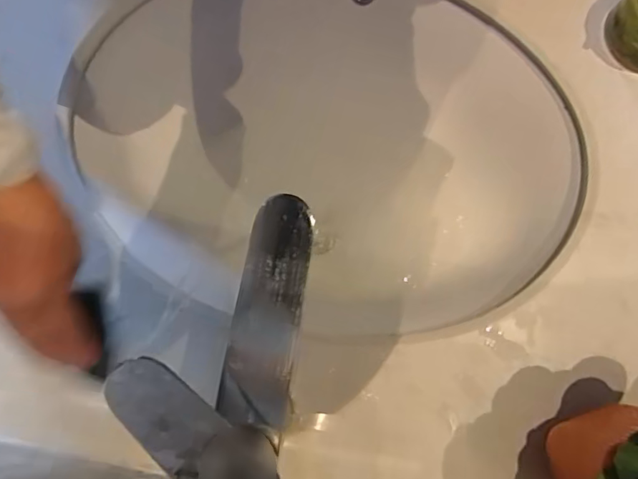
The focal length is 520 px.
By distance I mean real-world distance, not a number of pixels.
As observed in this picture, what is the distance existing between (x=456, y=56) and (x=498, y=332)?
30.7 cm

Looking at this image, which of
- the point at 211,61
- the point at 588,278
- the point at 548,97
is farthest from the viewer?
the point at 211,61

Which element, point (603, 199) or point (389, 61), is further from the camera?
point (389, 61)

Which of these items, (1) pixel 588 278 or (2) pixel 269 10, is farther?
(2) pixel 269 10

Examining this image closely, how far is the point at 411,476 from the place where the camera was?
1.512 feet

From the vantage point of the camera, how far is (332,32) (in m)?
0.597

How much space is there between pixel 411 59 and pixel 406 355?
337mm

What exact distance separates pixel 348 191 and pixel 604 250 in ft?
0.967

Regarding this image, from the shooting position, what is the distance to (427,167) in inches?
24.48

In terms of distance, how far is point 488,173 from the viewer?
1.928 feet

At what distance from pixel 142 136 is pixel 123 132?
0.022m

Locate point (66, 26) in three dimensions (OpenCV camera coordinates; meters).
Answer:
(-0.254, -0.216, 0.517)

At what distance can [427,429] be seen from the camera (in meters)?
0.474

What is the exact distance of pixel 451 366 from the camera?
486 mm

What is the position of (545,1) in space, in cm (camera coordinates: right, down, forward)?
(23.7, -25.0, 52.4)

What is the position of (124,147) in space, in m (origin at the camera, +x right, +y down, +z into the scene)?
(-0.215, -0.103, 0.573)

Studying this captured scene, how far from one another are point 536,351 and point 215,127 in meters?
0.430

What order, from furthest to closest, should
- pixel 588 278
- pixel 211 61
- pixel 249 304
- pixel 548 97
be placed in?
1. pixel 211 61
2. pixel 548 97
3. pixel 588 278
4. pixel 249 304

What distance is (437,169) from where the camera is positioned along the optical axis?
617 mm

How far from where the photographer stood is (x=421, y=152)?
0.623m

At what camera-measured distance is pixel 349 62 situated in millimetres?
613

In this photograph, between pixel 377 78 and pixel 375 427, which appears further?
pixel 377 78

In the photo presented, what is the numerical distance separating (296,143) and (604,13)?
1.199 ft
